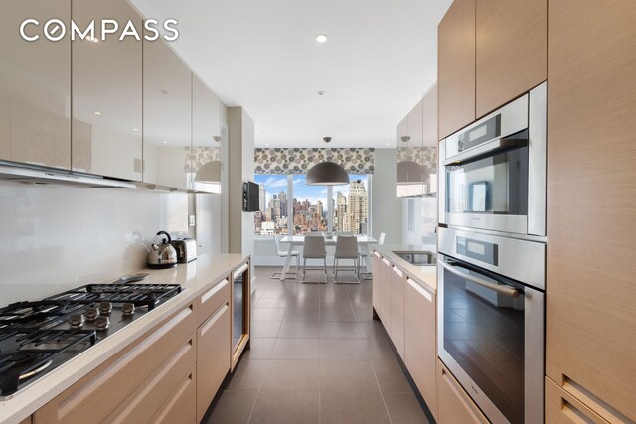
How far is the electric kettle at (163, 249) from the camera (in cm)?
228.1
